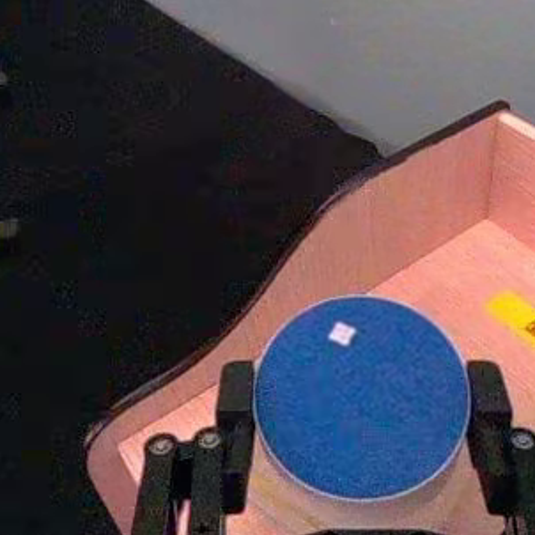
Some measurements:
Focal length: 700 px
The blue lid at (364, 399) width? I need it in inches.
1.8

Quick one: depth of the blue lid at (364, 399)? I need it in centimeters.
15.1

